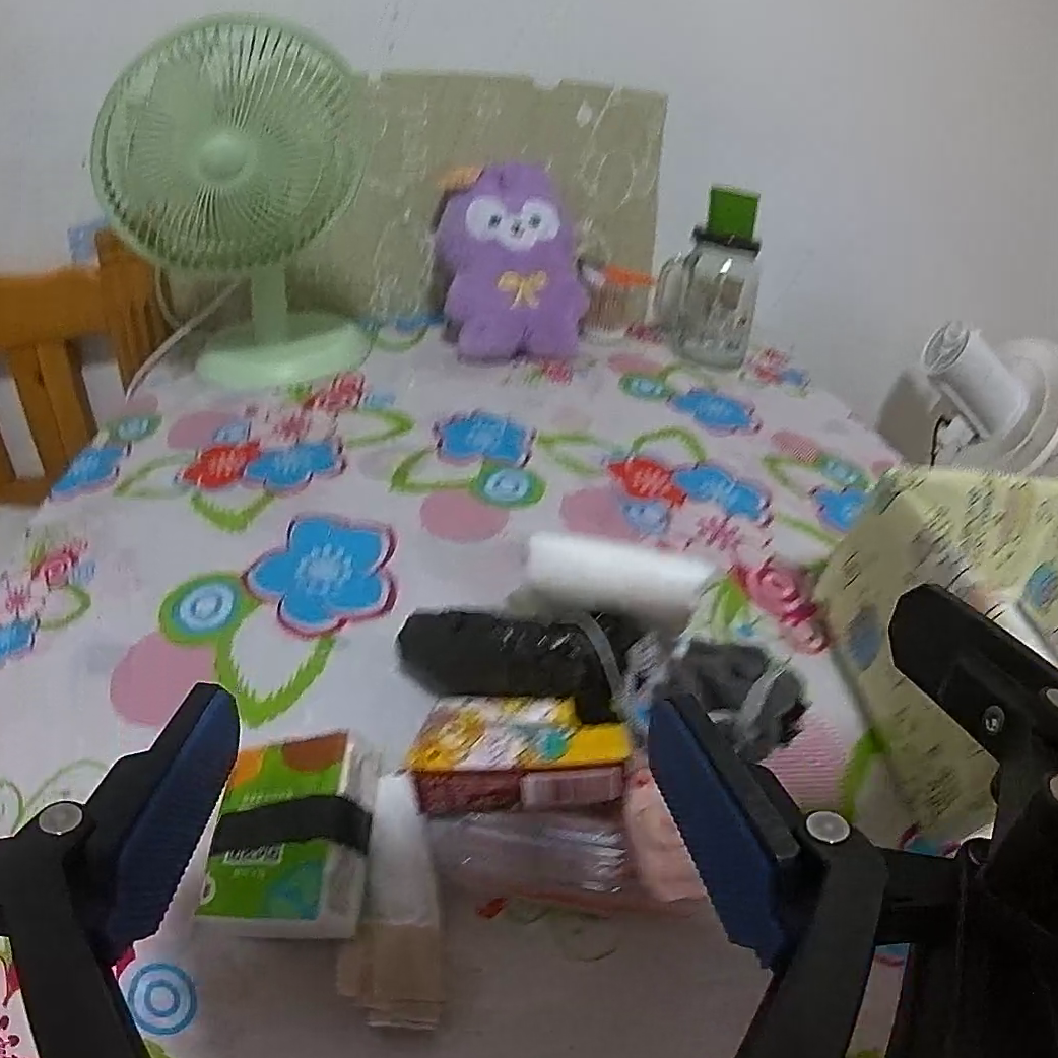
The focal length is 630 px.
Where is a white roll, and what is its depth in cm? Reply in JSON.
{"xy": [616, 574], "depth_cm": 22.0}
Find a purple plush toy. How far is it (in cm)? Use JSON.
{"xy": [515, 274], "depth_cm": 54.4}
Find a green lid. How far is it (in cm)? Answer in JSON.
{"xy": [732, 214], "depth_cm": 50.4}
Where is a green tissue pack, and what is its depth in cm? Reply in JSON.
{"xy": [286, 833], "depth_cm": 17.9}
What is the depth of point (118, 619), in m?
0.30
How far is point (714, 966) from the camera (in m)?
0.16
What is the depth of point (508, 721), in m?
0.22
